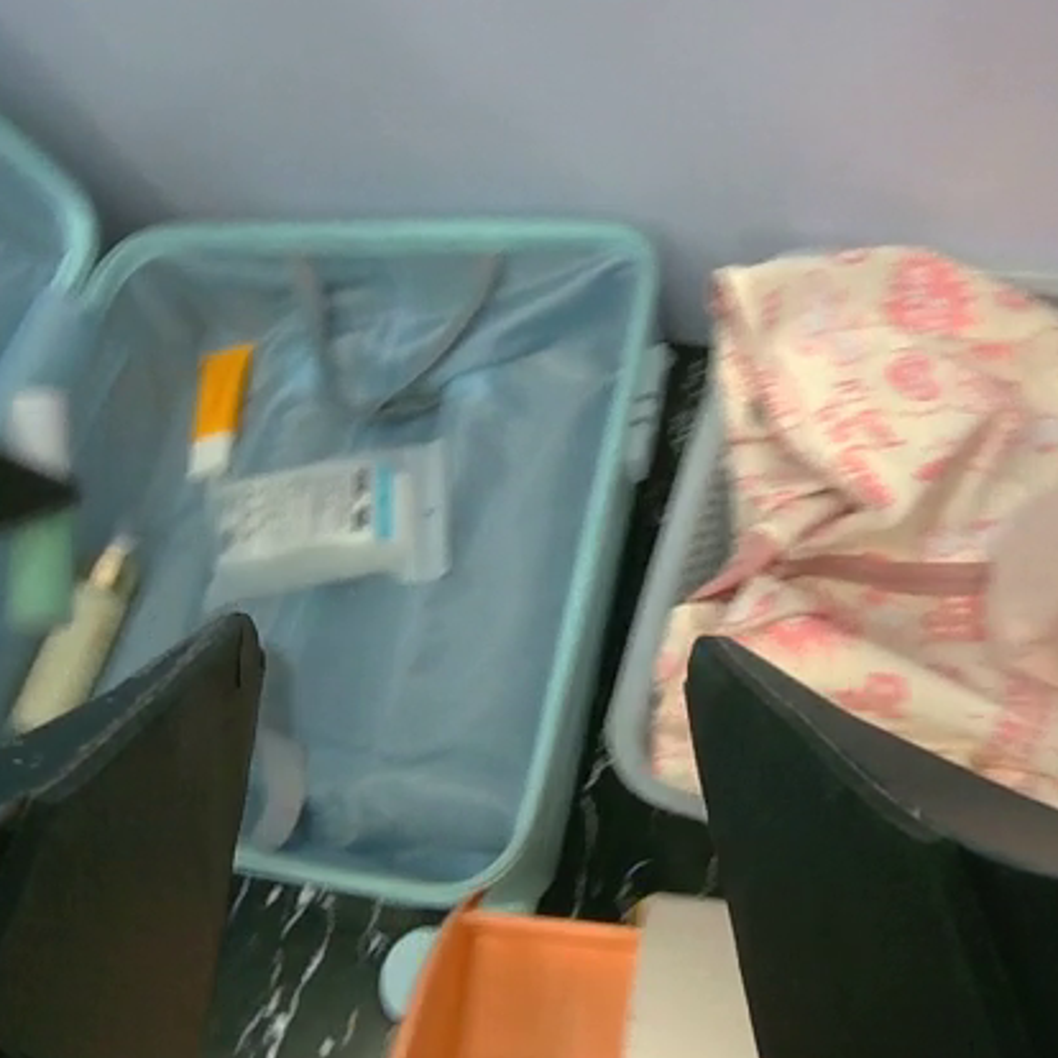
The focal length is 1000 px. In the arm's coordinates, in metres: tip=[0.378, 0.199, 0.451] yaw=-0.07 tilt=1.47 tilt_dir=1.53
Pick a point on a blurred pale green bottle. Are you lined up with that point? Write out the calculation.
Blurred pale green bottle: pixel (42, 576)
Going straight down, the gripper lands at: (642, 943)
Offset right in the image: about -0.279 m
Offset up in the image: about 0.188 m
Image right, in the arm's axes = (cos(yaw), sin(yaw)) = (cos(-0.07), sin(-0.07)) = (0.998, -0.070)
Image up, in the arm's axes = (-sin(yaw), cos(yaw)) = (0.070, 0.998)
Move = offset right * image right + offset up * image up = -0.279 * (0.998, -0.070) + 0.188 * (0.070, 0.998) = (-0.265, 0.207) m
New position = tip + move = (0.378, 0.199) + (-0.265, 0.207) = (0.113, 0.406) m
Length of the move = sqrt((-0.265)^2 + 0.207^2) = 0.336 m
Lined up (within 0.02 m)? 0.336 >= 0.02, so no
